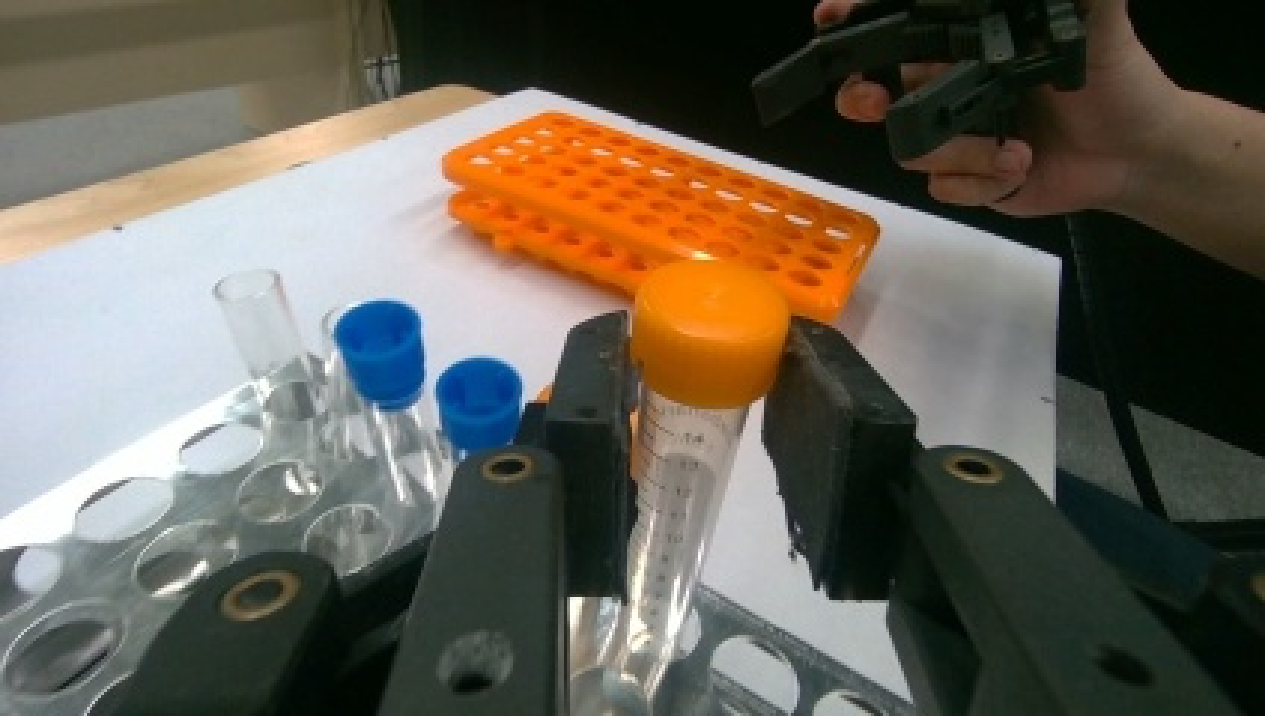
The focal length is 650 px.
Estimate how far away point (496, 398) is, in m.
0.116
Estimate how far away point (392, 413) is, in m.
0.138
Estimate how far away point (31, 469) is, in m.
0.236
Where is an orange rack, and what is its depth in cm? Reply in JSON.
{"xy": [586, 198], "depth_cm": 37.1}
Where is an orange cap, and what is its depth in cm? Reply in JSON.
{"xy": [687, 320], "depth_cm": 8.8}
